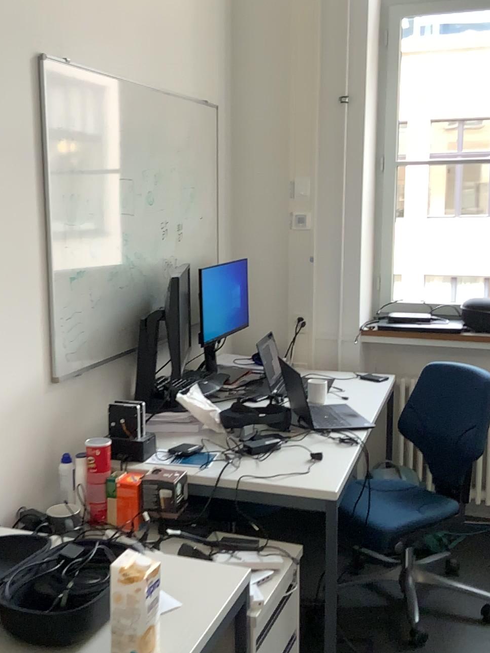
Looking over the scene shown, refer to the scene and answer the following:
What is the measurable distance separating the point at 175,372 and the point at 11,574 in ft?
5.29

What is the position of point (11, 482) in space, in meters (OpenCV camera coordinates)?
(-0.70, 0.47, 2.42)

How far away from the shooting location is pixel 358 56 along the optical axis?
389 cm

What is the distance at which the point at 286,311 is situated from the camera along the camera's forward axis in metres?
4.16

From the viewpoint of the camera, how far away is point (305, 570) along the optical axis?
2388 mm

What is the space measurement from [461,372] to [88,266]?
1.60 m

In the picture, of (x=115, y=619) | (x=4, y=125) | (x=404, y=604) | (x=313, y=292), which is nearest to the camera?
(x=115, y=619)

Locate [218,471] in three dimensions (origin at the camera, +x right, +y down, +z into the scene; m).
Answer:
(-0.08, 0.45, 2.50)

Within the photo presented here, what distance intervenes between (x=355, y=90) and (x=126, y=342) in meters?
1.76

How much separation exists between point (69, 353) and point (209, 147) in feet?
5.10

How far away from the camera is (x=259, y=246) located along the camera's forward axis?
13.4 ft

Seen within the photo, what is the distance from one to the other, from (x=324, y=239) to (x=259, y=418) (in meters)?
1.28

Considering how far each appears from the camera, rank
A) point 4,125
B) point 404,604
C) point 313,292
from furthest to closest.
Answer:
point 313,292, point 404,604, point 4,125

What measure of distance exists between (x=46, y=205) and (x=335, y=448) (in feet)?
4.08

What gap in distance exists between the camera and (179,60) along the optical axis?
343cm

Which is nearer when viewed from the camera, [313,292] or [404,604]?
[404,604]

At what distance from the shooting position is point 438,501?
3205mm

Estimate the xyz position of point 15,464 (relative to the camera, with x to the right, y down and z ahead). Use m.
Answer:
(-0.70, 0.42, 2.44)

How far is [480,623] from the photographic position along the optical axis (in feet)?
10.2

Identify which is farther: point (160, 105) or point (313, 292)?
point (313, 292)

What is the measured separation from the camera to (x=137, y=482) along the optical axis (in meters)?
2.43

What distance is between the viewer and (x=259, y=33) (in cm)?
392

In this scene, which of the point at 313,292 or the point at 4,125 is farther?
the point at 313,292
